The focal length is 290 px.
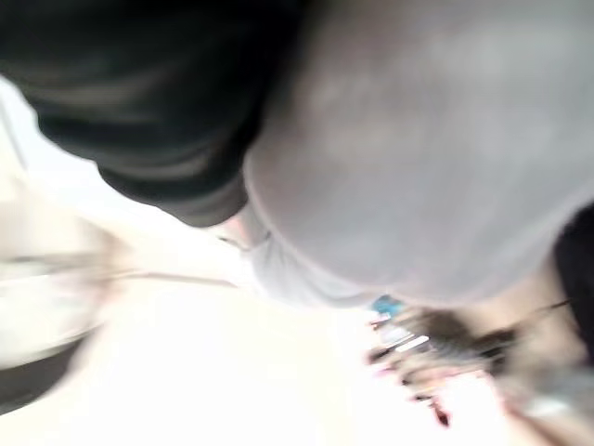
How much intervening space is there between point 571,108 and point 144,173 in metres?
0.12

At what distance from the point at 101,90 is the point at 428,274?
0.324ft

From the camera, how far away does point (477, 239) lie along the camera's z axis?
83mm

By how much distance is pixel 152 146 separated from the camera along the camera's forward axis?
8.7 centimetres

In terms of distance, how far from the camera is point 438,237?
3.37 inches

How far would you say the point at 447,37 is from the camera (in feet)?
0.22

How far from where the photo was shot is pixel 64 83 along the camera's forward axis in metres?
0.07

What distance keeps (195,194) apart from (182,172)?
0.01 m

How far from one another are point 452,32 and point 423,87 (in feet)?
0.04

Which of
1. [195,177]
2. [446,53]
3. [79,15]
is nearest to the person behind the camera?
[79,15]

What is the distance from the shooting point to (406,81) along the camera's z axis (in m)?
0.08

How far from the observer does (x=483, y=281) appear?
3.39 inches

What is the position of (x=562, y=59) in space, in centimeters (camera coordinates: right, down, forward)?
(6.3, -4.0, 6.5)

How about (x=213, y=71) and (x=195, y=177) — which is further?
(x=195, y=177)

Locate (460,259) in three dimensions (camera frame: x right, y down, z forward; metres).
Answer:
(0.050, 0.006, 0.083)

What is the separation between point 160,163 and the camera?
0.315 feet

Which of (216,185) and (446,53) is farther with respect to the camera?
(216,185)

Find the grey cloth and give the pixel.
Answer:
(418, 167)
